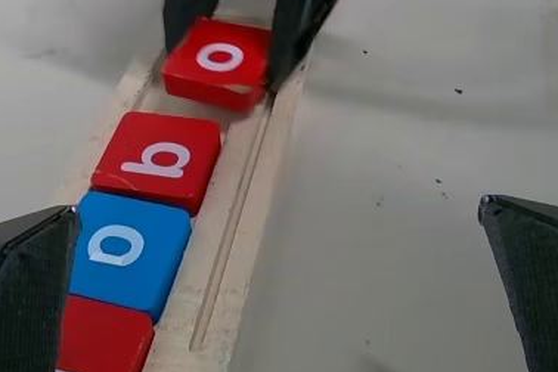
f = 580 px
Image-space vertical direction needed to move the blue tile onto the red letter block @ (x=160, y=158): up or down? up
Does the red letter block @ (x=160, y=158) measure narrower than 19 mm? no
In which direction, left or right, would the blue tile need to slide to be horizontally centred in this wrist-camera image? right
